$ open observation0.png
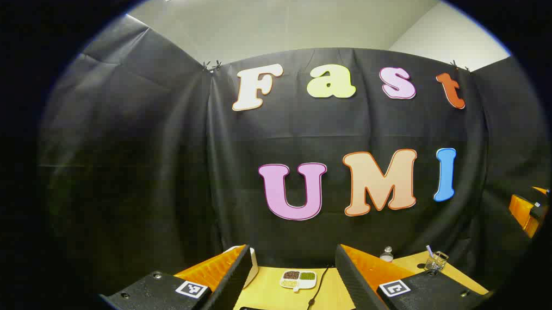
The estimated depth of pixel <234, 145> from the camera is 0.855 m.
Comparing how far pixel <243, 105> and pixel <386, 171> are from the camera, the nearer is pixel <386, 171>.
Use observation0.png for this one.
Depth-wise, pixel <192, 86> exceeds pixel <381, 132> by 0.112 m.
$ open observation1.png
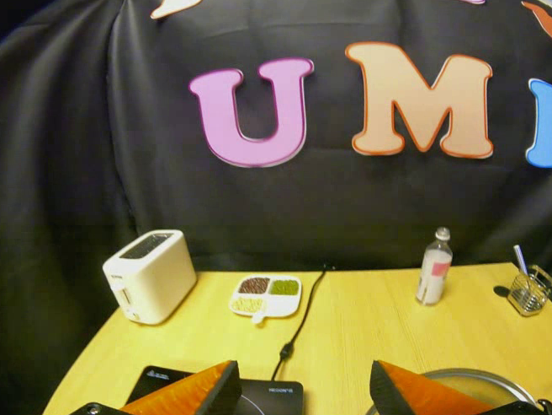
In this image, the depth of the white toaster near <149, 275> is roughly 0.492 m.
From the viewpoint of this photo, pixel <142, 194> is 0.722 m away.
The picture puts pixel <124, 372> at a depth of 0.358 m.
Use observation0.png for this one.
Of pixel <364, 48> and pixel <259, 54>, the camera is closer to pixel <364, 48>.
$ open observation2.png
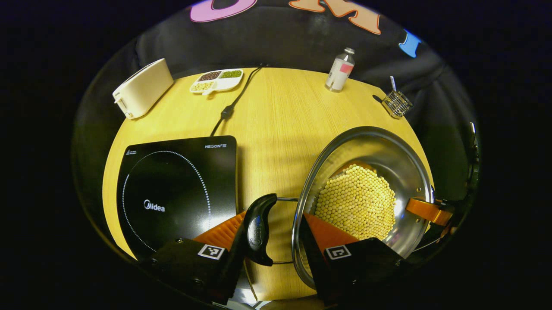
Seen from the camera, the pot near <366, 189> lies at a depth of 0.188 m.
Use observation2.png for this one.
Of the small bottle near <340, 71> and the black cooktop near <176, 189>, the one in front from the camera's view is the black cooktop.
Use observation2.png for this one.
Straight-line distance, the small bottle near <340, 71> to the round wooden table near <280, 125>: 0.273 m.
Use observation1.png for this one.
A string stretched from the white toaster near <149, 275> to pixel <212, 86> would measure 0.515 m.
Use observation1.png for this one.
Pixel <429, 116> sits 0.527 m from the camera.
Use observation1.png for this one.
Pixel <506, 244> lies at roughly 0.586 m from the camera.
